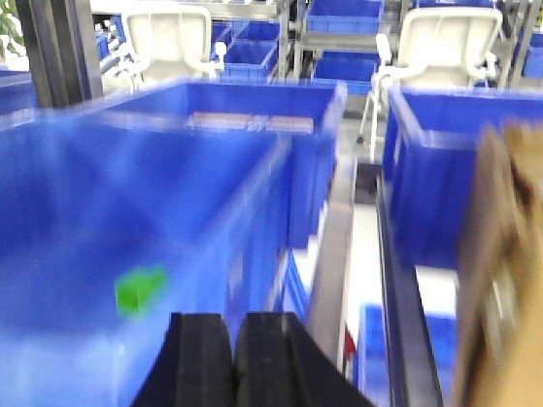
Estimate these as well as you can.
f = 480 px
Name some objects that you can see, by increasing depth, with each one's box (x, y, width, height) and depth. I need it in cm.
1. blue plastic bin: [383, 88, 160, 180], 71.1 cm
2. blue plastic bin: [81, 82, 266, 167], 93.8 cm
3. white chair: [357, 7, 145, 153], 197.6 cm
4. white chair: [119, 1, 107, 86], 209.9 cm

